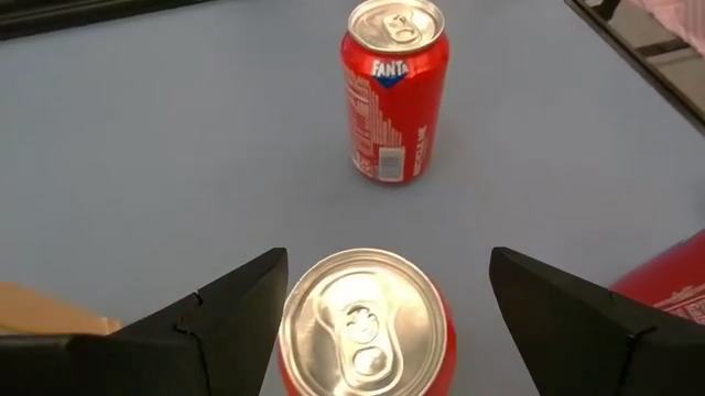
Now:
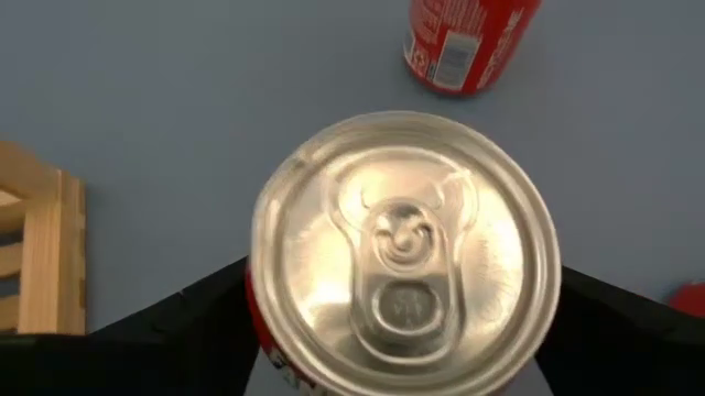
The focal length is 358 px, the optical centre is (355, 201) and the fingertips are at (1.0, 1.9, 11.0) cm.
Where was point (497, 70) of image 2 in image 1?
[424, 161]
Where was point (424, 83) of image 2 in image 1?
[374, 179]
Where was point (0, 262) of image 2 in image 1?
out of view
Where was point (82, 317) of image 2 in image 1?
out of view
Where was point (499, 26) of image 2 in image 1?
[413, 139]
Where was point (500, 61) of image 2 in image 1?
[424, 155]
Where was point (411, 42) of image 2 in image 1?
[356, 155]
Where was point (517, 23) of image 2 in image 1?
[426, 132]
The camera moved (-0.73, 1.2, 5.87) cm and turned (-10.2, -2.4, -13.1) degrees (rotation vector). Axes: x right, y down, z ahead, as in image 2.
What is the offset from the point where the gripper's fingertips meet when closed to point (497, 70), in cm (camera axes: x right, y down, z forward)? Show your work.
In image 1: (424, 161)
Lens distortion: small
Corrected for the turn = (424, 161) rotated by (10.2, 2.4, 13.1) degrees = (457, 114)
Shift in y = 114 - 70 = 44 px
Pixels from centre = 114 - 201 = -87 px
Depth = (focal length * move down - pixels from centre * move ahead) / shift = (358 * 1.2 - (-87) * 5.87) / 44 = (429.6 - (-510.69)) / 44 = 940.29 / 44 = 21.4 cm
Right of the camera = (x - centre x) * depth / focal length = (497 - 355) * 21.4 / 358 = 8.5 cm
Down from the camera = (y - centre y) * depth / focal length = (70 - 201) * 21.4 / 358 = -7.8 cm
Offset = (right, down, depth) - fingertips = (8.5, -7.8, 21.4) - (1.0, 1.9, 11.0) = (7.5, -9.7, 10.4) cm
Between the fingers? no
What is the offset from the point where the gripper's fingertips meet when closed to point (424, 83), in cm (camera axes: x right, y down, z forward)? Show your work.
In image 1: (374, 179)
Lens distortion: small
Corrected for the turn = (374, 179) rotated by (10.2, 2.4, 13.1) degrees = (402, 121)
Shift in y = 121 - 83 = 38 px
Pixels from centre = 121 - 201 = -80 px
Depth = (focal length * move down - pixels from centre * move ahead) / shift = (358 * 1.2 - (-80) * 5.87) / 38 = (429.6 - (-469.6)) / 38 = 899.2 / 38 = 23.7 cm
Right of the camera = (x - centre x) * depth / focal length = (424 - 355) * 23.7 / 358 = 4.6 cm
Down from the camera = (y - centre y) * depth / focal length = (83 - 201) * 23.7 / 358 = -7.8 cm
Offset = (right, down, depth) - fingertips = (4.6, -7.8, 23.7) - (1.0, 1.9, 11.0) = (3.6, -9.7, 12.7) cm
Between the fingers? no
